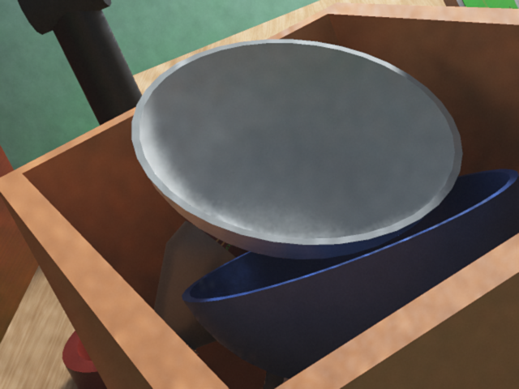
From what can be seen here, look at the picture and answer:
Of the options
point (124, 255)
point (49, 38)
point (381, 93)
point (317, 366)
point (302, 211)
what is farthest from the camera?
point (49, 38)

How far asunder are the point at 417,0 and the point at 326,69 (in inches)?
30.07

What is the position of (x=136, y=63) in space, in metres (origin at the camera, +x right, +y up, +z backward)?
(-0.408, 0.435, -3.173)

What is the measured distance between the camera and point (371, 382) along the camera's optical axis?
0.194 meters

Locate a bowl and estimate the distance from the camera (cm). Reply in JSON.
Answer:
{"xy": [296, 147], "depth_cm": 41.3}

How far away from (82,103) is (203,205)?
3.008 metres

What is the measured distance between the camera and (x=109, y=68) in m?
0.877

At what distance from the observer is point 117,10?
10.166 ft

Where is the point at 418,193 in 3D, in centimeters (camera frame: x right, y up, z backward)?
(6.3, 0.0, -37.5)

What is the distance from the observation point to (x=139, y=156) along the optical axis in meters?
0.354

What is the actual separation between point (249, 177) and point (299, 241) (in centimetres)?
7.6

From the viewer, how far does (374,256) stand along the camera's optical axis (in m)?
0.283

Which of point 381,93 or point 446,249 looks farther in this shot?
point 381,93

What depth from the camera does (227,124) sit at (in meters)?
0.413

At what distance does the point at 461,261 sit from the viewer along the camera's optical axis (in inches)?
11.57

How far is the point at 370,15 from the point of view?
1.483ft

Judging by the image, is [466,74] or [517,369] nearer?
[517,369]

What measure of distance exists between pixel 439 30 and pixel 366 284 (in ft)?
0.521
